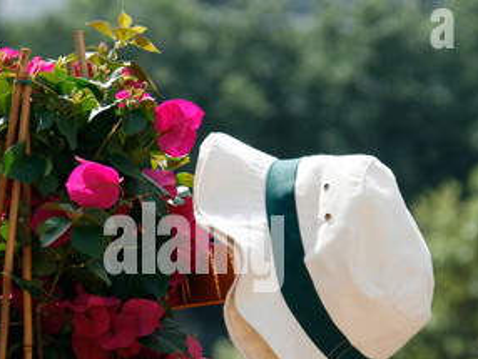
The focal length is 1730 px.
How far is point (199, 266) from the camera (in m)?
1.718
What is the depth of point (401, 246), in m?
1.606
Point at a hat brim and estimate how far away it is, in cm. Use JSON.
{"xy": [264, 298], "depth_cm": 159.6}
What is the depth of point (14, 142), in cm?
160.3
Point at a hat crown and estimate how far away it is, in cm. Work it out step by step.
Pixel: (363, 251)
Edges: (330, 156), (396, 349)
Size in pixels = sqrt((396 - 330)^2 + (349 - 156)^2) = 204 px
Physical size ≈ 19.0 cm
Depth = focal length * physical size / size in pixels = 1730 * 19.0 / 204 = 161.1 cm
